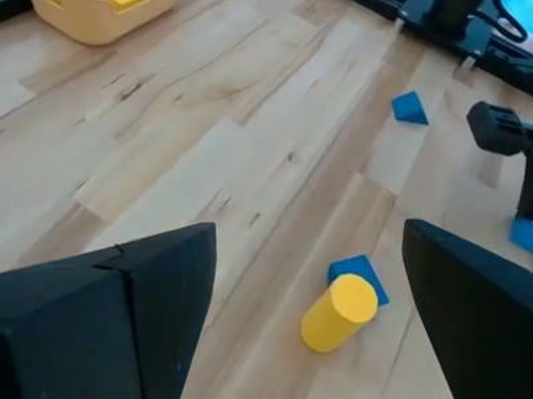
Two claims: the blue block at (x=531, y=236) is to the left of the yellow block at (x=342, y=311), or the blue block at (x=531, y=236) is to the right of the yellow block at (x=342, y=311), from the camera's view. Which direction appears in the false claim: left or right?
Left
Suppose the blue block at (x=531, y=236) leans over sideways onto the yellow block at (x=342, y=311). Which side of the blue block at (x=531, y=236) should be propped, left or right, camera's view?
Left
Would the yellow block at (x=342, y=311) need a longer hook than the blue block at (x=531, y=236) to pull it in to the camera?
No
